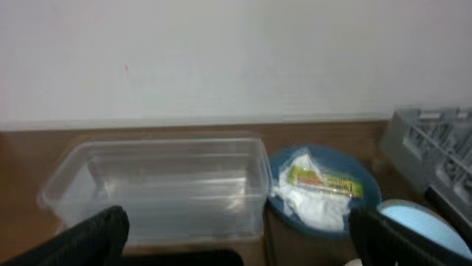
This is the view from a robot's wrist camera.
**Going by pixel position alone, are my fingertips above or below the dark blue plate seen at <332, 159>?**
In the picture, the fingertips are below the dark blue plate seen at <332, 159>.

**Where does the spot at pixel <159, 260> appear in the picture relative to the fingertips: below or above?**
In the picture, the spot at pixel <159, 260> is below the fingertips.

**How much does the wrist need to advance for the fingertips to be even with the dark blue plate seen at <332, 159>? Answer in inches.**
Projected onto the approach axis, the distance from the fingertips to the dark blue plate seen at <332, 159> comes to 13.6 inches.

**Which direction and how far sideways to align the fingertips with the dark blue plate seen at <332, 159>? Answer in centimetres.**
The lateral move that lines the hand up with the dark blue plate seen at <332, 159> is 19.3 centimetres to the right.

